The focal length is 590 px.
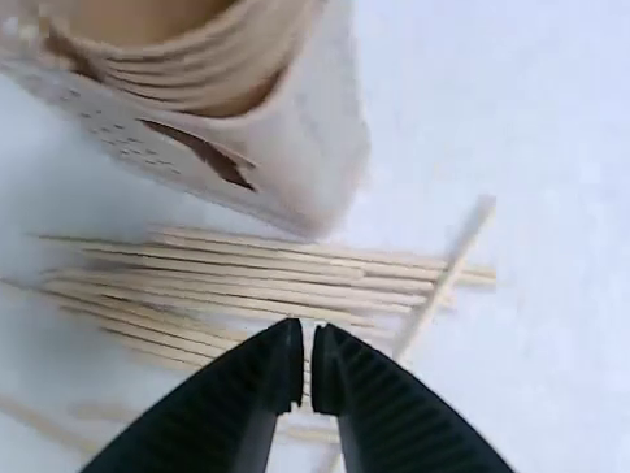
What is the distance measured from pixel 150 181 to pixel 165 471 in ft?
0.89

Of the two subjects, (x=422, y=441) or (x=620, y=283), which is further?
(x=620, y=283)

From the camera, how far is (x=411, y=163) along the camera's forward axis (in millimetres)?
317

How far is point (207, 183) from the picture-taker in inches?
11.08

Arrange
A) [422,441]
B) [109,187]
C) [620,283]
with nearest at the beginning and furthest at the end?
[422,441]
[620,283]
[109,187]

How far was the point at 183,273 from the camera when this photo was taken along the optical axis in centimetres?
32.2

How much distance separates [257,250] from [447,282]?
101 millimetres

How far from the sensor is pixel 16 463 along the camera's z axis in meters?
0.32

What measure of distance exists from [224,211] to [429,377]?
0.463 feet

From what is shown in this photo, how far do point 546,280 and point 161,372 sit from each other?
20.6 centimetres

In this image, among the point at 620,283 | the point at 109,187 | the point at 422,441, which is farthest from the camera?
the point at 109,187

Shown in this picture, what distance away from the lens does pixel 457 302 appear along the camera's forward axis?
0.30 m

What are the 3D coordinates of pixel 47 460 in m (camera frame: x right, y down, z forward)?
(-0.145, 0.122, 0.319)

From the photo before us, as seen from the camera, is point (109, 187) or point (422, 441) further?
point (109, 187)

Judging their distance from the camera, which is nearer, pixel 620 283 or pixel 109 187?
pixel 620 283

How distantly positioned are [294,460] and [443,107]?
201mm

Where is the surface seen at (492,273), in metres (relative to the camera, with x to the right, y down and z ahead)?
(0.090, 0.019, 0.297)

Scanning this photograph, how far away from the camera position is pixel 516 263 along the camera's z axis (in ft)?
0.97

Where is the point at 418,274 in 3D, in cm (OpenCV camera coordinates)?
(5.4, 2.0, 30.2)

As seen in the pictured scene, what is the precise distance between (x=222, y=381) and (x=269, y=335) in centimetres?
2.1

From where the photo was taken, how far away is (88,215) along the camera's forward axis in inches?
13.52

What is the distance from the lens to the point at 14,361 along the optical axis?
334 mm

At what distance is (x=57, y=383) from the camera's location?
0.33 m
